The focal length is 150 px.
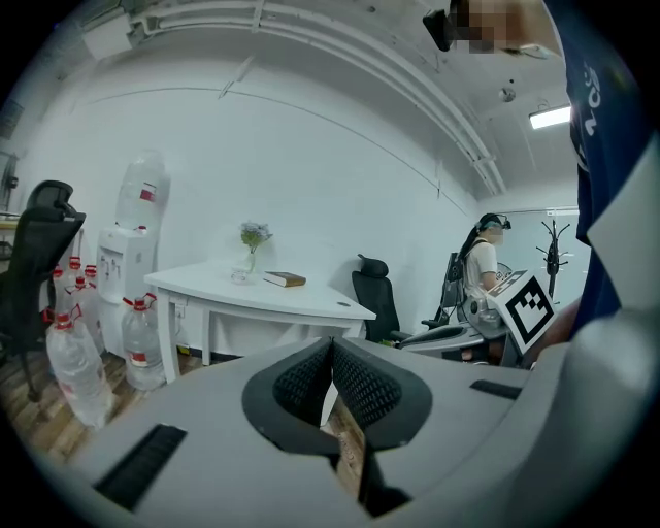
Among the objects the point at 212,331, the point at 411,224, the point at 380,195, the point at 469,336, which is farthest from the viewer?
the point at 411,224

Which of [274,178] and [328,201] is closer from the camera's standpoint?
[274,178]

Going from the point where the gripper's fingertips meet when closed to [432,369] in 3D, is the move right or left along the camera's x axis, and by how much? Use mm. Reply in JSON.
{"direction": "right", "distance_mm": 38}

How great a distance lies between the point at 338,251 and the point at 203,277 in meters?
0.950

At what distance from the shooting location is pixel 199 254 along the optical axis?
0.895 meters

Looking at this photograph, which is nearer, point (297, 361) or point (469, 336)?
point (297, 361)

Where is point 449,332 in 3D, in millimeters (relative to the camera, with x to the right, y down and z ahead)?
(169, 101, 182)

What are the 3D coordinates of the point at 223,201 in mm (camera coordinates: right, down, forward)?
(-762, -433, 925)

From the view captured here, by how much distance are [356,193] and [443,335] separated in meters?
1.319

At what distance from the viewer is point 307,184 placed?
1133mm

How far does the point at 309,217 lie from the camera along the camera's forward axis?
3.815ft

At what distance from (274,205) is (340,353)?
1.161 m

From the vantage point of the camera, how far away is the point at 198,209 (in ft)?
2.838

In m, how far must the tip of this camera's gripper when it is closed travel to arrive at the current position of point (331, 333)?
1.214

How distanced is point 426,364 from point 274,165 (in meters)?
1.333

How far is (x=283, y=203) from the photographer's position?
1079 millimetres

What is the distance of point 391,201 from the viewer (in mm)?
1436

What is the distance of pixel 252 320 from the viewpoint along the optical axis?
3.537 ft

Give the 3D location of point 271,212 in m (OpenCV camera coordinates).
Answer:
(-0.434, -0.363, 1.057)

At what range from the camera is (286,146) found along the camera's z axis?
3.404ft

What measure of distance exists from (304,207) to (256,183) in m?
0.405

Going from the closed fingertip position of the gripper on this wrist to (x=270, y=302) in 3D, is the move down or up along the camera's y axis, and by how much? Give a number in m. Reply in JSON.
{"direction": "down", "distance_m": 0.089}

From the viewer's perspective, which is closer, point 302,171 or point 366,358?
point 366,358

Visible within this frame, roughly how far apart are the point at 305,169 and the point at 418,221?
130.0 cm

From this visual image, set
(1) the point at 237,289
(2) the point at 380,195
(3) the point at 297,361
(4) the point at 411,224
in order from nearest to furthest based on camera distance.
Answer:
(3) the point at 297,361 → (1) the point at 237,289 → (2) the point at 380,195 → (4) the point at 411,224

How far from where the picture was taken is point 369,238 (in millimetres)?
1368

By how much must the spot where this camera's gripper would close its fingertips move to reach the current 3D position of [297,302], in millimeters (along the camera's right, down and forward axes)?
(-147, 109, 504)
